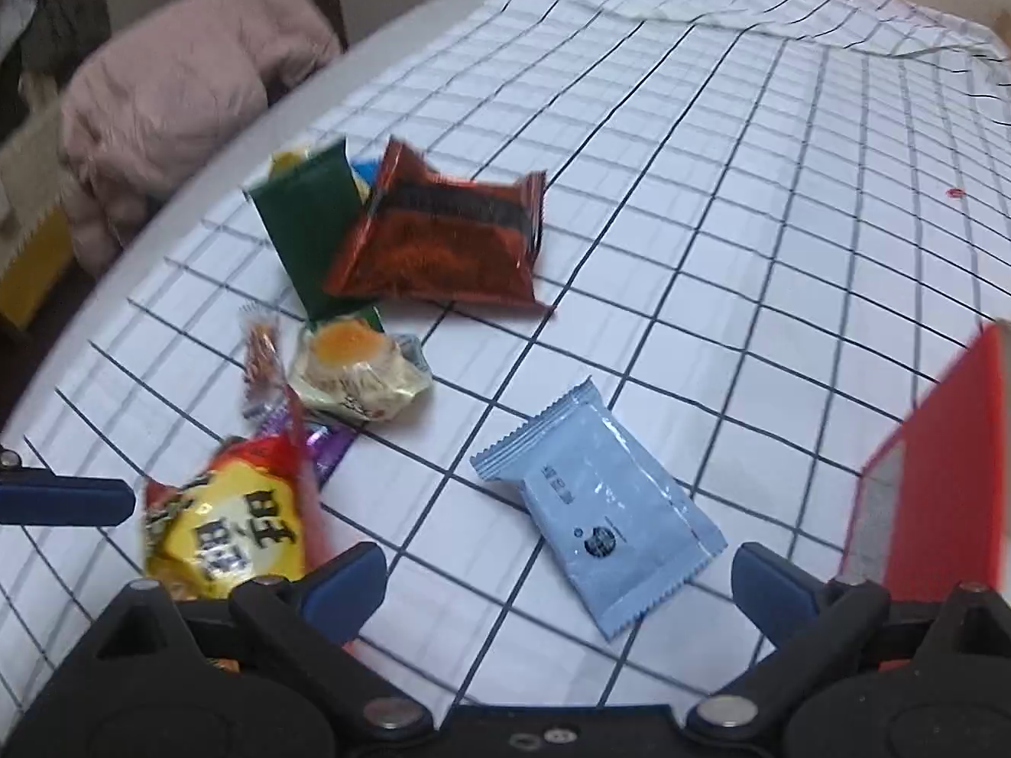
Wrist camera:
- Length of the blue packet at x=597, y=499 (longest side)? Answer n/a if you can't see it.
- 8.7 centimetres
